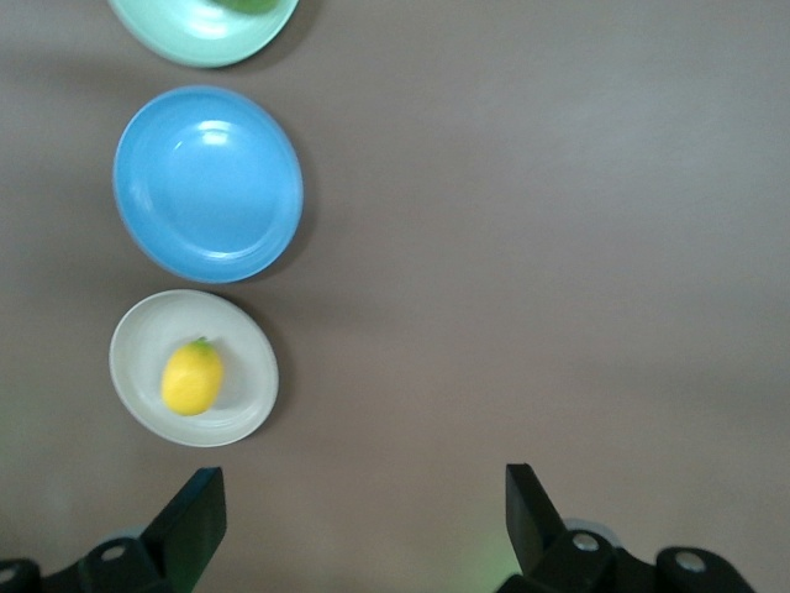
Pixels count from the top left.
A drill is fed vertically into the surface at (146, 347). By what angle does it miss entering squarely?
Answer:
approx. 15°
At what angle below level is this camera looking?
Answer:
approx. 74°
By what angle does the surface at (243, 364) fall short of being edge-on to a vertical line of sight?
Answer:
approx. 84°
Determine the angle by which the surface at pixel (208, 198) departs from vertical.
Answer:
approx. 89°
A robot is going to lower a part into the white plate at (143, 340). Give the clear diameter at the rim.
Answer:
approx. 7.4 inches
